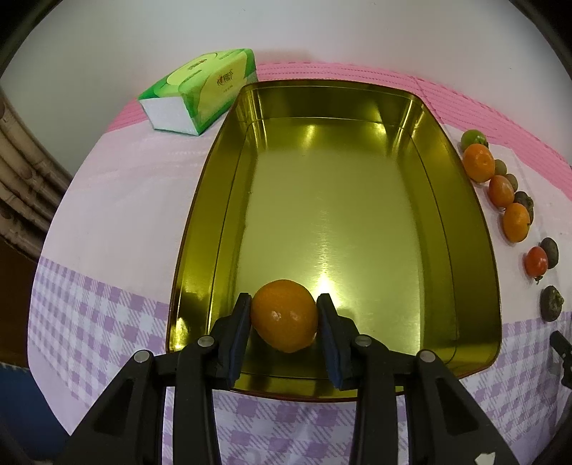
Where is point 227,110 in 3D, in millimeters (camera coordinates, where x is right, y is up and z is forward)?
(-69, 160, 225)

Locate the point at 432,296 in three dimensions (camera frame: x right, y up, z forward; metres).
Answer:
(0.102, -0.037, 0.124)

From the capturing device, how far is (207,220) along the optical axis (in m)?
0.127

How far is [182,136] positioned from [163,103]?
4.8 cm

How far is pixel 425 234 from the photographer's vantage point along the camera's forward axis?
0.143 metres

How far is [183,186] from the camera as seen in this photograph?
0.181 meters

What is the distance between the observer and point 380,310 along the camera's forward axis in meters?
0.126

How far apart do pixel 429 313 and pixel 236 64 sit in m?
0.311

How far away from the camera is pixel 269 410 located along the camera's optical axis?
106mm

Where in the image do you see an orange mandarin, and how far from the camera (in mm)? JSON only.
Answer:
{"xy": [284, 315], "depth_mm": 98}

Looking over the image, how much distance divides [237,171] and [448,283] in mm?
186

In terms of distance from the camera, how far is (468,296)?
0.340 feet

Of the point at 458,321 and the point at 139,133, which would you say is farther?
the point at 139,133

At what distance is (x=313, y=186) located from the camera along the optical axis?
16.6 centimetres

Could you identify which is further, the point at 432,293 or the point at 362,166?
the point at 362,166

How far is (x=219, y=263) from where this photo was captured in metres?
0.143

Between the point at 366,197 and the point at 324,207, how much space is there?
0.035 meters

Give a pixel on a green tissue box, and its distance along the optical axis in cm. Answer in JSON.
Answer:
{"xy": [200, 95], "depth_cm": 17.6}

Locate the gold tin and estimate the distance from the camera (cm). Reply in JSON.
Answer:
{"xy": [343, 200], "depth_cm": 15.9}

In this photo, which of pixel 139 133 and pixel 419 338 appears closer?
pixel 419 338
